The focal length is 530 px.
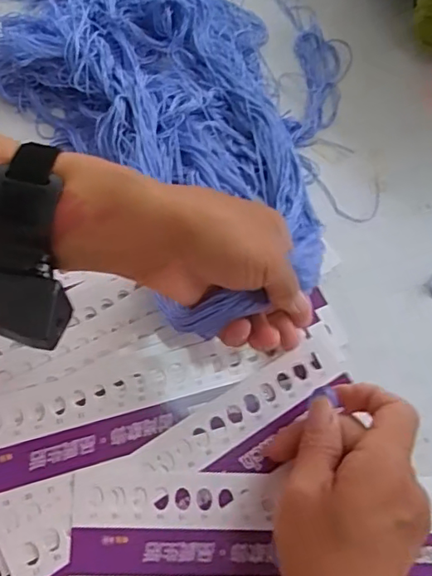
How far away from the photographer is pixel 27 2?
0.455m

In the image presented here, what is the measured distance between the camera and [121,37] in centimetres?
43.6

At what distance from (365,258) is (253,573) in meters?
0.228

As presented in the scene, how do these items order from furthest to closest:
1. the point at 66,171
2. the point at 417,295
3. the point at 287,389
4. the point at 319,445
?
the point at 417,295
the point at 287,389
the point at 319,445
the point at 66,171

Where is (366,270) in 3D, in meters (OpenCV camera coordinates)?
(0.111, -0.016, 0.423)

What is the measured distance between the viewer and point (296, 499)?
29.8cm

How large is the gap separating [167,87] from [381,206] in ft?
0.655

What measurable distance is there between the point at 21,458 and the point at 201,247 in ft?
0.583

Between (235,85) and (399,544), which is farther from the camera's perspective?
(235,85)

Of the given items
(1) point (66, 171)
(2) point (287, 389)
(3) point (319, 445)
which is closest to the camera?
(1) point (66, 171)

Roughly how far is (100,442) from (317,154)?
0.286 metres

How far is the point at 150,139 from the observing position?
1.287 ft

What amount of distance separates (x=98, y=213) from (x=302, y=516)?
0.184m

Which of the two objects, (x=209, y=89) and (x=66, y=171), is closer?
(x=66, y=171)

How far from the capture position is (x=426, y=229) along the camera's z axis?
44.5cm

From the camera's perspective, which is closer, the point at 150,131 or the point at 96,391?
the point at 96,391

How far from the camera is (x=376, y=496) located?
295mm

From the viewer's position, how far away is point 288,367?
0.380 meters

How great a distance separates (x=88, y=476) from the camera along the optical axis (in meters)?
0.334

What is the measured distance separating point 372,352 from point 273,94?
0.749 ft

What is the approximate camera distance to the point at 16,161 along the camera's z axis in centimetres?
25.0

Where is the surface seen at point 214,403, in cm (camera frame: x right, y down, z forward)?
(-0.3, 7.4, 36.4)

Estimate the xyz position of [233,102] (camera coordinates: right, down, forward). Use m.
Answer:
(0.014, -0.157, 0.435)
